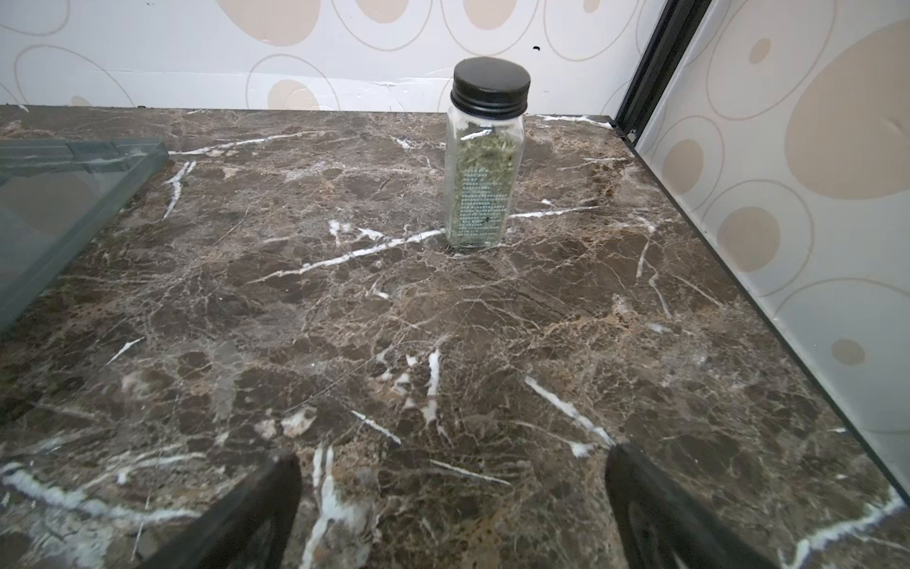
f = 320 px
Down or up — which way should the gripper shift in the frame to approach the lid seen at x=491, y=84?
A: up
B: down
-> A
Does the jar seen at x=485, y=125 lie within 12 in of the gripper's fingertips in a direct line?
A: Yes
B: No
-> A
Horizontally, does moving the gripper right lead toward the lid seen at x=491, y=84?
A: Yes
B: No
-> A
